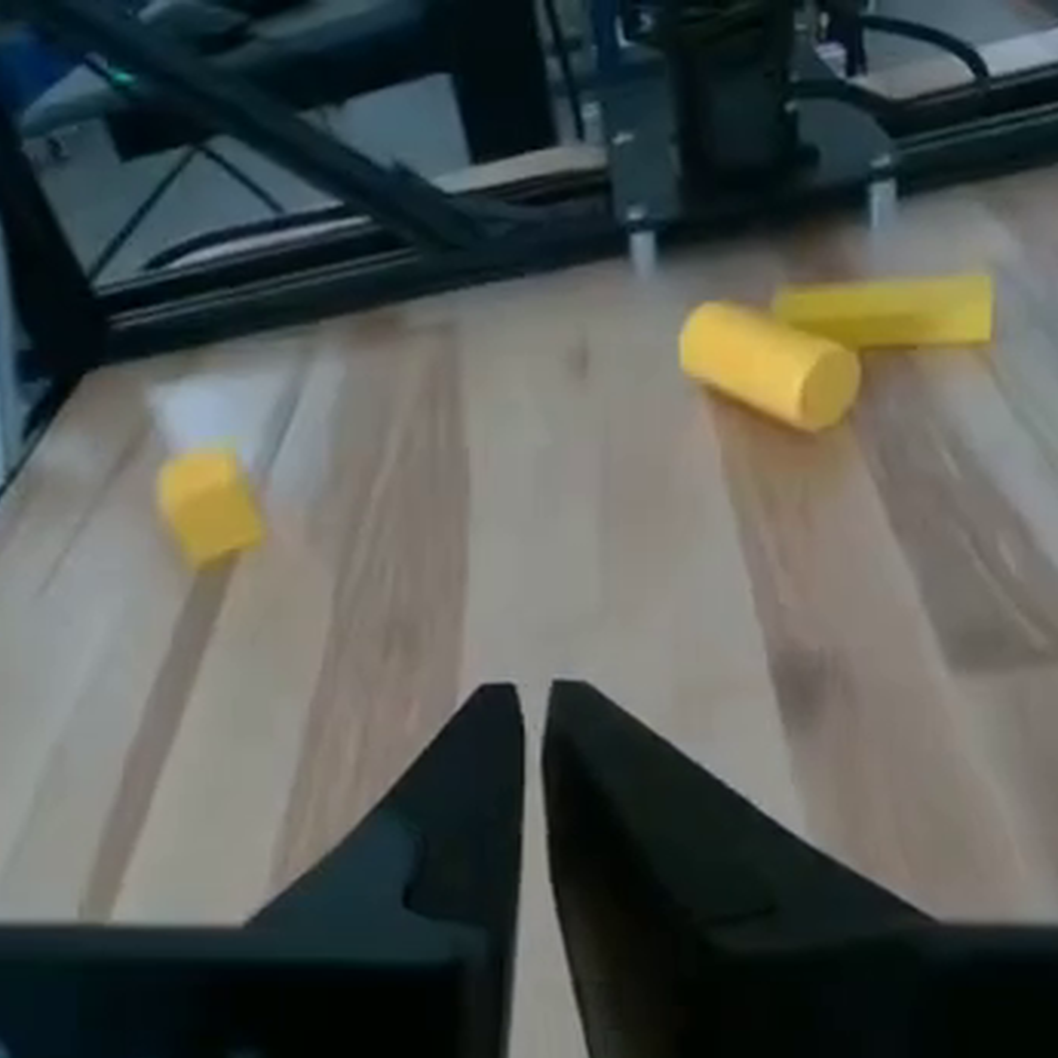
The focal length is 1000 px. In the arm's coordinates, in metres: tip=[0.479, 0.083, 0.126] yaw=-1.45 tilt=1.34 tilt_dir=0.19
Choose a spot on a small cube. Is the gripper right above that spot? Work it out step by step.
Small cube: pixel (213, 504)
Going straight down, the gripper lands: below the image
Offset right in the image ≈ -0.123 m
Offset up in the image ≈ 0.242 m
Image right, in the arm's axes = (cos(yaw), sin(yaw)) = (cos(-1.45), sin(-1.45)) = (0.121, -0.993)
Image up, in the arm's axes = (-sin(yaw), cos(yaw)) = (0.993, 0.121)
Move = offset right * image right + offset up * image up = -0.123 * (0.121, -0.993) + 0.242 * (0.993, 0.121) = (0.225, 0.151) m
Target = tip + move = (0.479, 0.083) + (0.225, 0.151) = (0.704, 0.234) m
Length of the move = sqrt(0.225^2 + 0.151^2) = 0.271 m
Lined up (within 0.02 m)? 0.271 >= 0.02, so no
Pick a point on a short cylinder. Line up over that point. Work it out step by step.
Short cylinder: pixel (768, 363)
Going straight down, the gripper lands: below the image
Offset right in the image ≈ 0.083 m
Offset up in the image ≈ 0.244 m
Image right, in the arm's axes = (cos(yaw), sin(yaw)) = (cos(-1.45), sin(-1.45)) = (0.121, -0.993)
Image up, in the arm's axes = (-sin(yaw), cos(yaw)) = (0.993, 0.121)
Move = offset right * image right + offset up * image up = 0.083 * (0.121, -0.993) + 0.244 * (0.993, 0.121) = (0.252, -0.053) m
Target = tip + move = (0.479, 0.083) + (0.252, -0.053) = (0.731, 0.030) m
Length of the move = sqrt(0.252^2 + (-0.053)^2) = 0.258 m
Already lined up (within 0.02 m)? 0.258 >= 0.02, so no
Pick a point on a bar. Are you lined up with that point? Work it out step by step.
Bar: pixel (887, 308)
Going straight down, the gripper lands: below the image
Offset right in the image ≈ 0.134 m
Offset up in the image ≈ 0.273 m
Image right, in the arm's axes = (cos(yaw), sin(yaw)) = (cos(-1.45), sin(-1.45)) = (0.121, -0.993)
Image up, in the arm's axes = (-sin(yaw), cos(yaw)) = (0.993, 0.121)
Move = offset right * image right + offset up * image up = 0.134 * (0.121, -0.993) + 0.273 * (0.993, 0.121) = (0.287, -0.100) m
Target = tip + move = (0.479, 0.083) + (0.287, -0.100) = (0.766, -0.017) m
Length of the move = sqrt(0.287^2 + (-0.100)^2) = 0.304 m
Lined up (within 0.02 m)? 0.304 >= 0.02, so no
